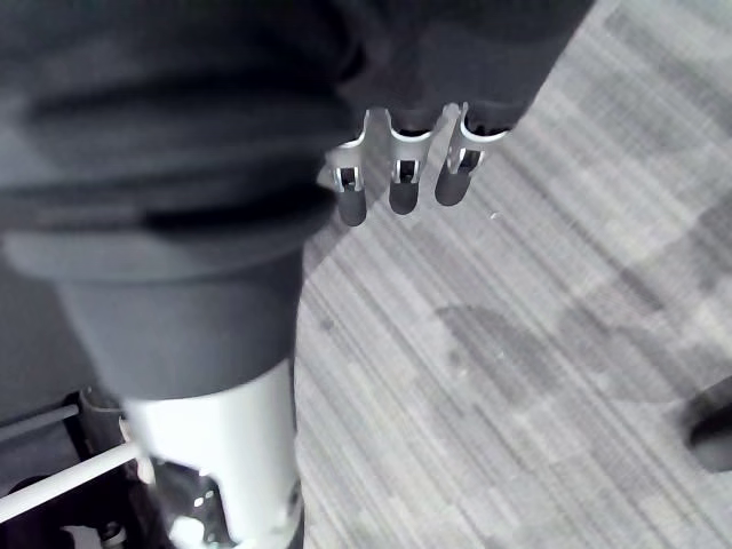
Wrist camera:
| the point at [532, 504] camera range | 23.1 inches |
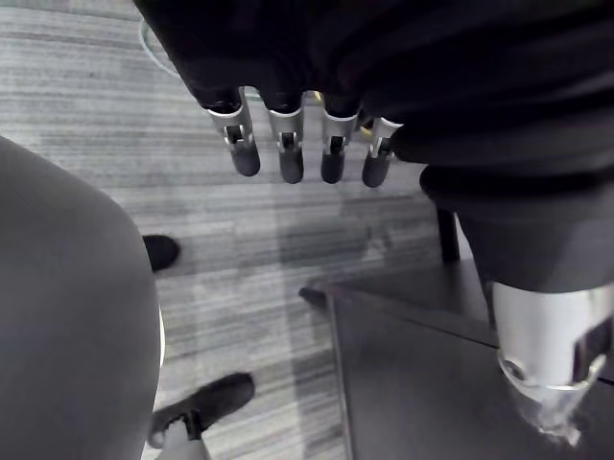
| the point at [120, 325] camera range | 6.0 inches |
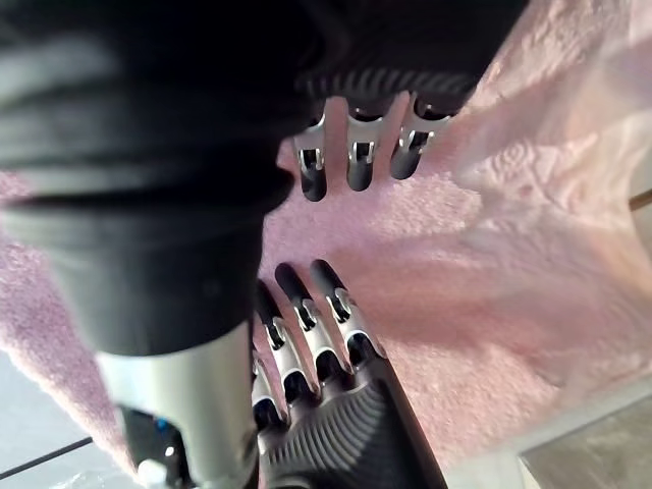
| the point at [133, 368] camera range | 2.4 inches |
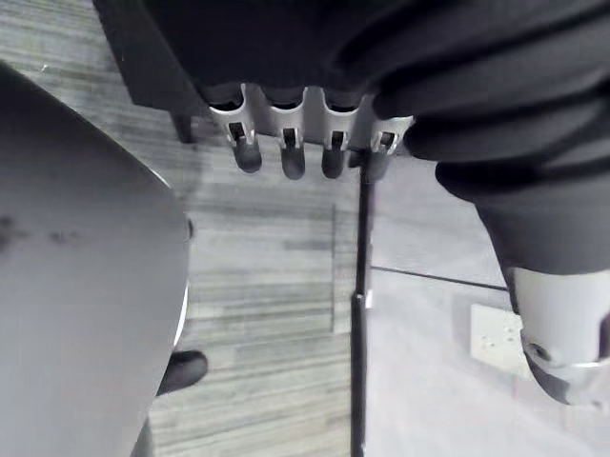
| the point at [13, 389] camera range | 2.4 inches |
